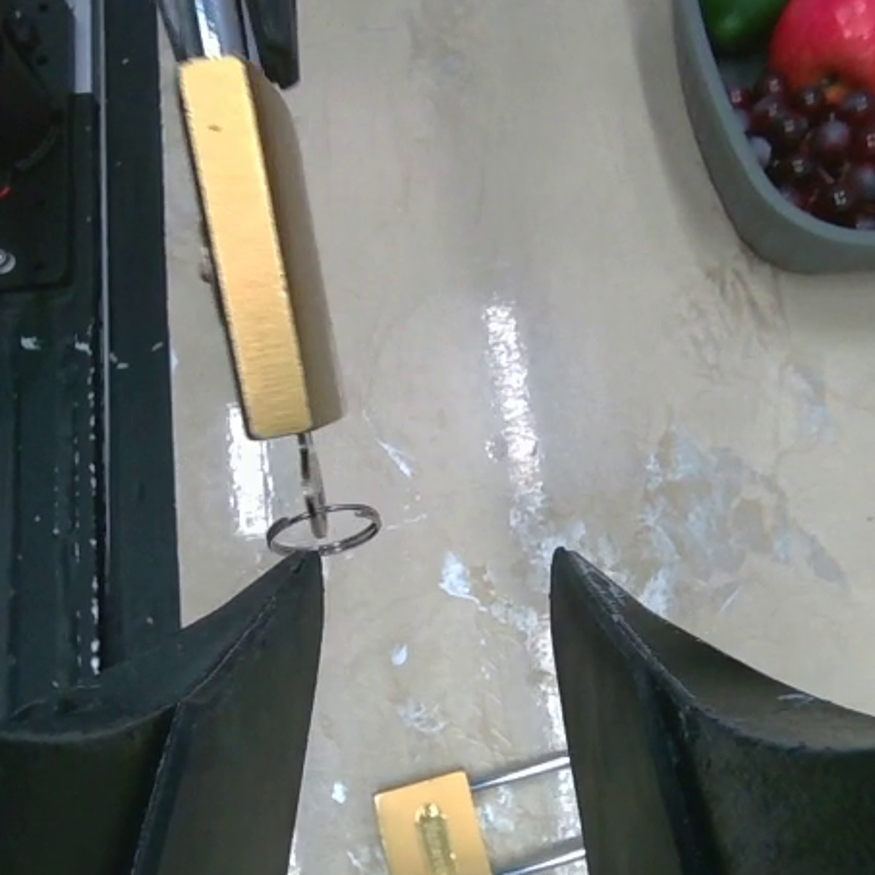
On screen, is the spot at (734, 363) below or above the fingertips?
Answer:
above
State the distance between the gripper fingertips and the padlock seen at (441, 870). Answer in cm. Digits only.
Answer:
24.9
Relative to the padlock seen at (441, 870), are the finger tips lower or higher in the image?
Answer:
higher
